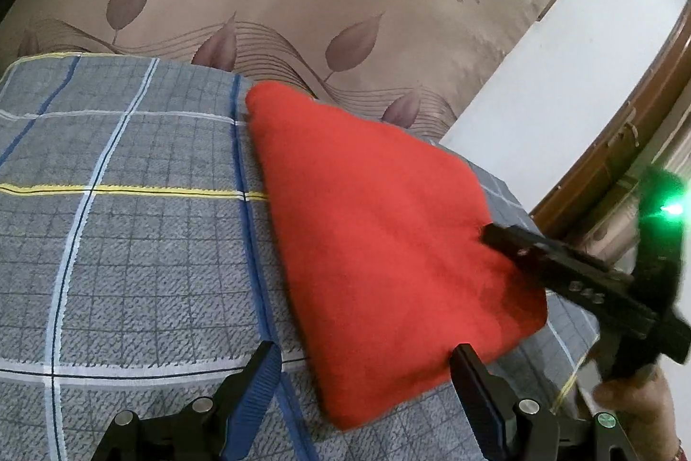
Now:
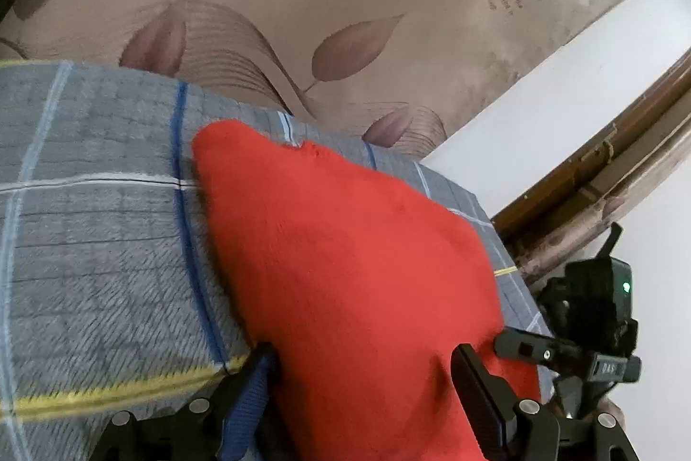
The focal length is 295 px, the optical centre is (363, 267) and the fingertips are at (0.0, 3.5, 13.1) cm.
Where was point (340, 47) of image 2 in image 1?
[344, 43]
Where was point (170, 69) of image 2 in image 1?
[227, 66]
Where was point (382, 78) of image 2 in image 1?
[383, 66]
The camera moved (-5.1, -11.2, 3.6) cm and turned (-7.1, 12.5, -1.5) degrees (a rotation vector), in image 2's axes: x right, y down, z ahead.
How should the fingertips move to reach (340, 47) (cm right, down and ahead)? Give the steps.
In image 1: (344, 43)
Lens distortion: too large to triangulate
Depth ≈ 19.4 cm
Right of the camera ≈ -2.0 cm
Down from the camera ≈ -18.3 cm
Offset = (right, down, depth) - fingertips = (-2.0, -18.3, 19.4) - (0.0, 3.5, 13.1) = (-2.0, -21.8, 6.3) cm
Would closing now pinch that exact spot? no
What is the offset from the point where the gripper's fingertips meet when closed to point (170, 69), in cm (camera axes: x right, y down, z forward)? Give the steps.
In image 1: (227, 66)
Lens distortion: too large to triangulate
Depth ≈ 15.2 cm
Right of the camera ≈ -15.1 cm
Down from the camera ≈ -15.3 cm
Offset = (right, down, depth) - fingertips = (-15.1, -15.3, 15.2) - (0.0, 3.5, 13.1) = (-15.1, -18.8, 2.1) cm
Would closing now pinch that exact spot? no
